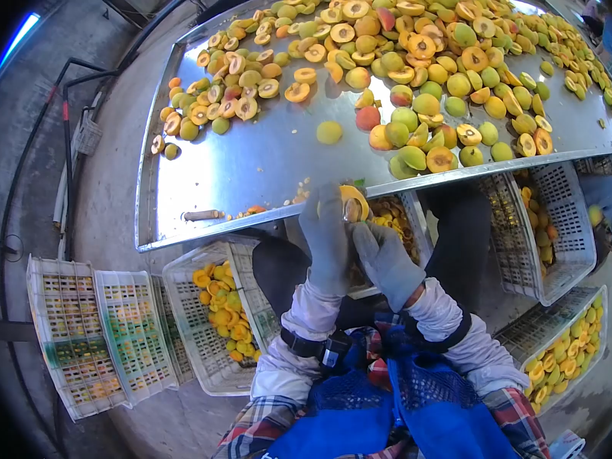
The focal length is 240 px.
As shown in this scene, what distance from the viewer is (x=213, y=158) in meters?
0.609

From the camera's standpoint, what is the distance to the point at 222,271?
904 millimetres

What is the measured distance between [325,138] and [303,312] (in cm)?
37.5

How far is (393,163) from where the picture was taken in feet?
1.438

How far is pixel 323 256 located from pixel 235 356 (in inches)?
32.82

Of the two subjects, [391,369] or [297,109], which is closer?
[391,369]

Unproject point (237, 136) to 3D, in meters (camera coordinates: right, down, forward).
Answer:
(-0.192, -0.254, 0.590)

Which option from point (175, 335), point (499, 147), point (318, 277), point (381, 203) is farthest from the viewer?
point (175, 335)

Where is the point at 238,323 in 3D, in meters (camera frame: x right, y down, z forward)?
(-0.279, 0.379, 0.873)

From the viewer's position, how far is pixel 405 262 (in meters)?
0.271

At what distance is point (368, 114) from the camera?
463 mm

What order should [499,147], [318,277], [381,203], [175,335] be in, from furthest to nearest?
[175,335] > [381,203] > [499,147] > [318,277]

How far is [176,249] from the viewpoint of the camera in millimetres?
1086

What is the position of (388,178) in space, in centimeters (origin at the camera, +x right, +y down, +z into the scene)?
(17.1, -10.6, 46.1)

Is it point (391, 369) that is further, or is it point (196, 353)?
point (196, 353)

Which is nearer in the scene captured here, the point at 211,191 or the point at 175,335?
the point at 211,191

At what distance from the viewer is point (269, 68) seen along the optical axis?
544 mm

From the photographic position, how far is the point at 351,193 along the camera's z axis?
28.3 centimetres

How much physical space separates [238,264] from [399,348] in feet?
1.755

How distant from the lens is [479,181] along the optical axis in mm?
661

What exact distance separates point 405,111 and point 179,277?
3.143 feet

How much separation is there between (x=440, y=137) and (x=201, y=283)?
0.964 metres

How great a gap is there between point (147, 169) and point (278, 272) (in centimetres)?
61.0
